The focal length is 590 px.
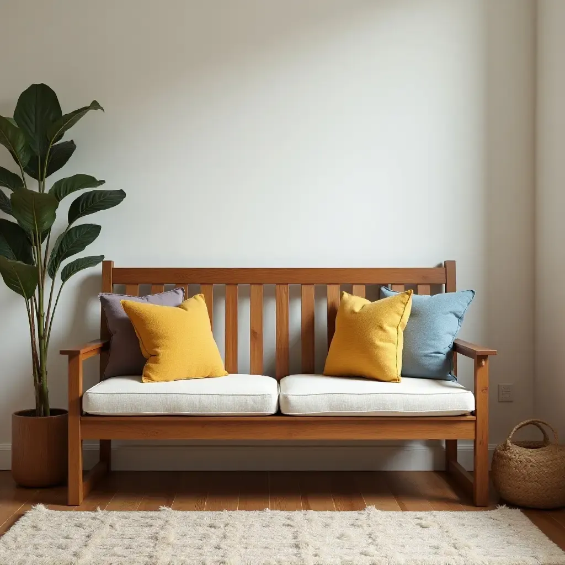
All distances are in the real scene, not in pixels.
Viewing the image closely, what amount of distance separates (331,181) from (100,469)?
176 centimetres

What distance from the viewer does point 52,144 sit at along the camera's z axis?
2.70 metres

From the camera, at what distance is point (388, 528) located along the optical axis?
2137 millimetres

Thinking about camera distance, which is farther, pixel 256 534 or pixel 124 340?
pixel 124 340

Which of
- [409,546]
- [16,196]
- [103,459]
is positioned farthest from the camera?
[103,459]

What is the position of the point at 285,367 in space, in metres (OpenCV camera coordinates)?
(0.01, 0.41, 2.86)

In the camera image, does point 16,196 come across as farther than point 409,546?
Yes

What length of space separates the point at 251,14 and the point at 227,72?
1.01 feet

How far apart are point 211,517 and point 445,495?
1.02 m

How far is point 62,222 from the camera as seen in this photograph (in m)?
2.93

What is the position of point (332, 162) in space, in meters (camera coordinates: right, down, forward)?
(0.25, -0.60, 2.95)

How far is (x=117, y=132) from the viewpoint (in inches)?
115

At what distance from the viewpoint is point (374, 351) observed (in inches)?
97.8

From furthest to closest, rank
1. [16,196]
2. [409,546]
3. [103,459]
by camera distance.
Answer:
[103,459] → [16,196] → [409,546]

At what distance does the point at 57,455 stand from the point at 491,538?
1.81 m

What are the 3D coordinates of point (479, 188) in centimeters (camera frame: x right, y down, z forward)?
(98, -47, 295)

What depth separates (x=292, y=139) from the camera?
2941mm

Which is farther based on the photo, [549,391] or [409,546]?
[549,391]

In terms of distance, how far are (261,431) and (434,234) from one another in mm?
1329

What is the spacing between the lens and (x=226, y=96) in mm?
2928

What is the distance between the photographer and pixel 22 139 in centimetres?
255

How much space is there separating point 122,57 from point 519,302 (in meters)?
2.31

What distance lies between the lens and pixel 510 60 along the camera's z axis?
116 inches
